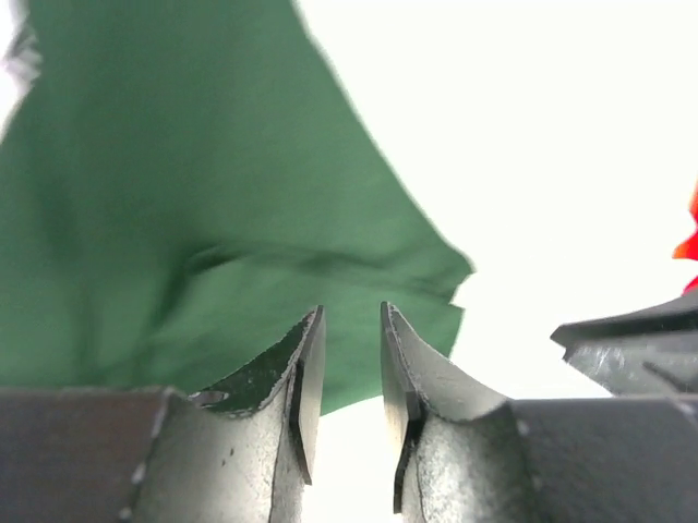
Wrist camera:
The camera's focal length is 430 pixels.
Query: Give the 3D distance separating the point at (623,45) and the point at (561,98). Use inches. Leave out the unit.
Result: 3.9
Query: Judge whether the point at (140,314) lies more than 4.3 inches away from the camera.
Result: Yes
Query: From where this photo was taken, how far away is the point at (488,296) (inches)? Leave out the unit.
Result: 12.8
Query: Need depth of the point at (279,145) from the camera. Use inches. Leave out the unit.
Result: 7.6
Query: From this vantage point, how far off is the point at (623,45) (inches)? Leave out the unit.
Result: 14.0
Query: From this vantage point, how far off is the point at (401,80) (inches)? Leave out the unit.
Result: 8.9
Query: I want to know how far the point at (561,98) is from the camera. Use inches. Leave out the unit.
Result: 12.6
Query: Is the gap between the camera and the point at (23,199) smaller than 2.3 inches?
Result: No
